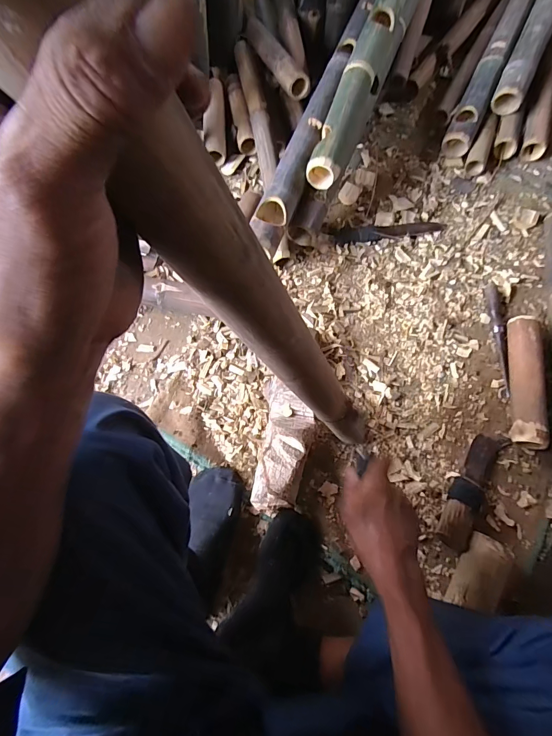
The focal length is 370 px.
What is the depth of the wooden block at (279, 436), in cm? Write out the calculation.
Edge pixels: (275, 375), (258, 512)
Physical size ≈ 24.4 cm
Size in the image = sqrt((275 - 258)^2 + (512 - 375)^2) = 138 px
Distance = focal length * physical size / size in the image = 370 * 24.4 / 138 = 65.4 cm
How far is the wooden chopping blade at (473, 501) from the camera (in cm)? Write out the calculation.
Edge pixels: (492, 437), (446, 546)
Physical size ≈ 20.9 cm
Size in the image = sqrt((492 - 446)^2 + (546 - 437)^2) = 118 px
Distance = focal length * physical size / size in the image = 370 * 20.9 / 118 = 65.5 cm
